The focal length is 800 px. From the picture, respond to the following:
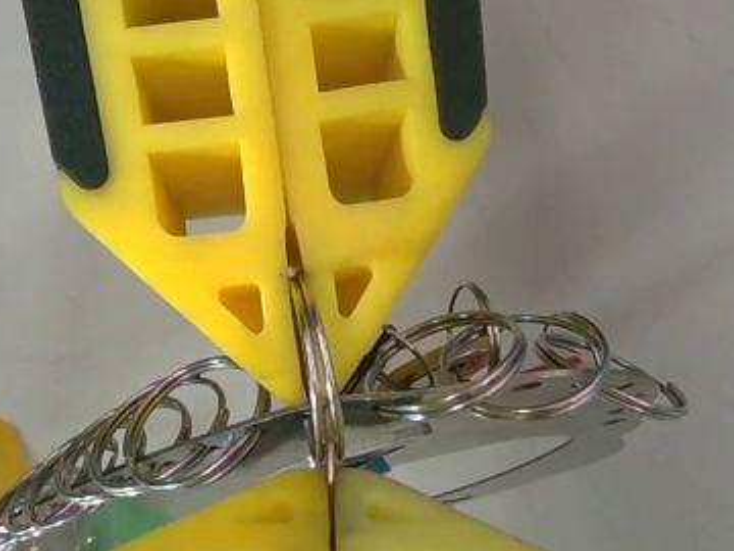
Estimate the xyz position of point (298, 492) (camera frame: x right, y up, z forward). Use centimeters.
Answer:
(-0.7, -2.3, 8.5)

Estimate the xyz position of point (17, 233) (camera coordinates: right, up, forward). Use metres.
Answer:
(-0.121, 0.014, 0.269)

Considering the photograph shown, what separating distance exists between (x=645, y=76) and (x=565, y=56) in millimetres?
38

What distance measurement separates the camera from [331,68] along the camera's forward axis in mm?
98

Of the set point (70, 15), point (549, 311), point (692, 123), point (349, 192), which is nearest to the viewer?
point (70, 15)

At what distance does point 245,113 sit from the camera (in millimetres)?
91

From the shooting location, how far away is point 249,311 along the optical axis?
9.8cm

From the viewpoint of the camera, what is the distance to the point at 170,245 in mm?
92

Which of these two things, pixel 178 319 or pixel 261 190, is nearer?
pixel 261 190

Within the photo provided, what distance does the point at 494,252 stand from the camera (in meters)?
0.310

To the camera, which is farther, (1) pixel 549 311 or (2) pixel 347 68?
(1) pixel 549 311

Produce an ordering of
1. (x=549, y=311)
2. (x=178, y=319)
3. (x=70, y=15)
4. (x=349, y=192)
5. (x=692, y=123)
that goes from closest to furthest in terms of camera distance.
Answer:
(x=70, y=15) → (x=349, y=192) → (x=178, y=319) → (x=549, y=311) → (x=692, y=123)

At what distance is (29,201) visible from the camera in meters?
0.274

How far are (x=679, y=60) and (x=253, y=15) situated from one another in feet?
1.093

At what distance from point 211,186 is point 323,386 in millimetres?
29

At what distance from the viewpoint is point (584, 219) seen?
0.326 metres

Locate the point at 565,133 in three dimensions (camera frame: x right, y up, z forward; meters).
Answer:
(0.084, 0.060, 0.341)

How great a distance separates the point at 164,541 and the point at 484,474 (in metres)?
0.213

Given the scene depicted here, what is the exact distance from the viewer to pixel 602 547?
27.4 cm

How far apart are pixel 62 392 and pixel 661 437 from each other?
207 millimetres

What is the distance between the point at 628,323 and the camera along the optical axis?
31.1 cm

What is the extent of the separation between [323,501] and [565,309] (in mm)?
238

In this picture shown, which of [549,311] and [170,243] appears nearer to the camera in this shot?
[170,243]
